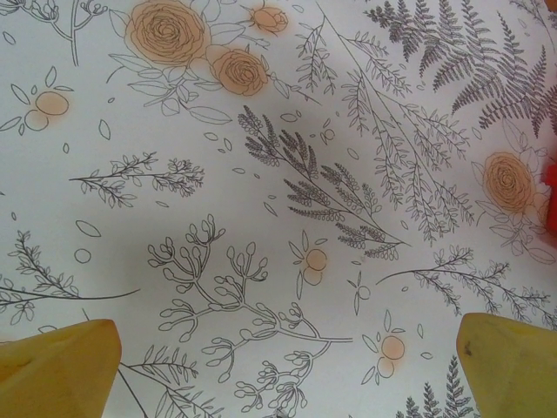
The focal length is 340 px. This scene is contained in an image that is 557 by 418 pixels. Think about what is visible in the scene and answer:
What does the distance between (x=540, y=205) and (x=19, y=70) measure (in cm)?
29.5

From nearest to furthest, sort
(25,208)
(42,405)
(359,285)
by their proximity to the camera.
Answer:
(42,405), (25,208), (359,285)

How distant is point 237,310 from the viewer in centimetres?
15.1

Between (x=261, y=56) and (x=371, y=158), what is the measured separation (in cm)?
8.2

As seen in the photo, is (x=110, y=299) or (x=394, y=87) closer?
(x=110, y=299)

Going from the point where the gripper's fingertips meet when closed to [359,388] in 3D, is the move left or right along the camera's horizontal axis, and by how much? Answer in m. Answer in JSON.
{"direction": "right", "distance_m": 0.035}

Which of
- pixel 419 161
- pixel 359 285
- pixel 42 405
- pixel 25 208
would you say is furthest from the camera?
pixel 419 161

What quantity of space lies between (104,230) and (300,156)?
0.098 metres

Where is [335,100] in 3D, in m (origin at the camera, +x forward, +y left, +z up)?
(0.189, -0.030, 0.061)

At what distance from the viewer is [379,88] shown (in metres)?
0.199

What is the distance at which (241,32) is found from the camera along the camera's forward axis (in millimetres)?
183

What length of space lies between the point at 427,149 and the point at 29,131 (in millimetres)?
203

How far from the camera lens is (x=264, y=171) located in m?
0.169

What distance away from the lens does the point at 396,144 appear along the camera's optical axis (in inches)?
7.64

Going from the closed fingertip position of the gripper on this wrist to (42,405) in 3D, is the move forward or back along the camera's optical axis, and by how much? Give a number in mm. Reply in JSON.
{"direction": "back", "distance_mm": 26}

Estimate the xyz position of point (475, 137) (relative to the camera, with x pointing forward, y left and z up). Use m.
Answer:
(0.211, -0.122, 0.045)

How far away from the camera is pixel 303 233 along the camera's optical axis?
167mm

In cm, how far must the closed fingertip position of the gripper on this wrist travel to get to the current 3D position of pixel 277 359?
6.6

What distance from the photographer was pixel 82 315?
135 mm

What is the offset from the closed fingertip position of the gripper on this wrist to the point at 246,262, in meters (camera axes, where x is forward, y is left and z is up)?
(0.063, 0.018, 0.010)

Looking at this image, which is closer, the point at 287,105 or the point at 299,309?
the point at 299,309

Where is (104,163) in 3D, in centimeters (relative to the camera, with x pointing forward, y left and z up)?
(15.0, 7.9, 2.1)

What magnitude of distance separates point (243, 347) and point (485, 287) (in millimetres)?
138

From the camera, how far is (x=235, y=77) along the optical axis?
6.93 inches

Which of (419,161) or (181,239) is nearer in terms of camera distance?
(181,239)

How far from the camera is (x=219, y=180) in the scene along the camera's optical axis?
0.532 feet

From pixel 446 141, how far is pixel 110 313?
0.659ft
